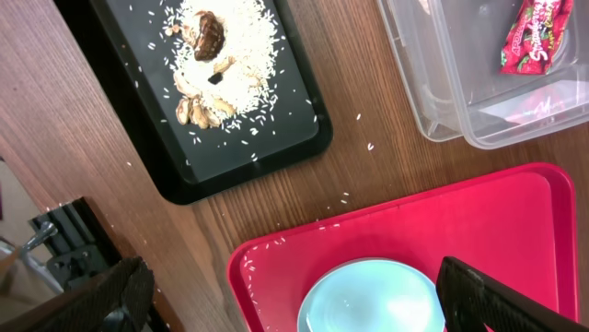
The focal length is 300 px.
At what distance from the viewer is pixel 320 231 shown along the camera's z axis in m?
0.359

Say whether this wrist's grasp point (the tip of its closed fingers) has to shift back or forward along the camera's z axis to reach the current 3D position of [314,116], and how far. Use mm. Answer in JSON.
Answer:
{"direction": "forward", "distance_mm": 226}

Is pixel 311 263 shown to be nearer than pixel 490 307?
No

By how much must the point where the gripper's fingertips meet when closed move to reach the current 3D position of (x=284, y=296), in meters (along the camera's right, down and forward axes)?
(-0.012, 0.133, 0.289)

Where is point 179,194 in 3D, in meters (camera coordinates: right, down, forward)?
(-0.126, 0.030, 0.323)

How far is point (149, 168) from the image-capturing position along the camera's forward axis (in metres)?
0.301

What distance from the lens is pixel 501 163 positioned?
1.104 ft

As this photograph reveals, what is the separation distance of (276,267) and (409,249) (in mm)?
166

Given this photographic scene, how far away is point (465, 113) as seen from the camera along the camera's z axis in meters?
0.222

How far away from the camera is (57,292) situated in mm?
381

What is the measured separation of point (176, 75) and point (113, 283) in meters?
0.275

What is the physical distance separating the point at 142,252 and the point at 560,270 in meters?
0.523

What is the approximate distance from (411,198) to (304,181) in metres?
0.126

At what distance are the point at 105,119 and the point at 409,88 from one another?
1.080 ft

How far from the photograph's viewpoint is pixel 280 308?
390 mm

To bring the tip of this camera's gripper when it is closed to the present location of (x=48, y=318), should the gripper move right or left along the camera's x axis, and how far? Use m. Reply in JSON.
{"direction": "left", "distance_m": 0.048}

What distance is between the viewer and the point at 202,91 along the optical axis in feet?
1.028

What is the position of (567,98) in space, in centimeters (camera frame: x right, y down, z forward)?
(22.5, -5.6, 24.4)

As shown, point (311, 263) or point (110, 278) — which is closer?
point (110, 278)

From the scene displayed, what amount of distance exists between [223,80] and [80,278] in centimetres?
28.8

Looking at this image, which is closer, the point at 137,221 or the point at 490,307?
the point at 490,307

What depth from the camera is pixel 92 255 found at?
342mm

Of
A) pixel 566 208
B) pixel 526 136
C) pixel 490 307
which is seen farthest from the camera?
pixel 566 208

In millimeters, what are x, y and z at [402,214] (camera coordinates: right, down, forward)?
(127, 56, 352)

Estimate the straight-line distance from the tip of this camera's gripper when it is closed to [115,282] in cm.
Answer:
5.0

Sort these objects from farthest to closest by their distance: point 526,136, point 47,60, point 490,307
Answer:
point 47,60, point 526,136, point 490,307

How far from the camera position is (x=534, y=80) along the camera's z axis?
0.302 meters
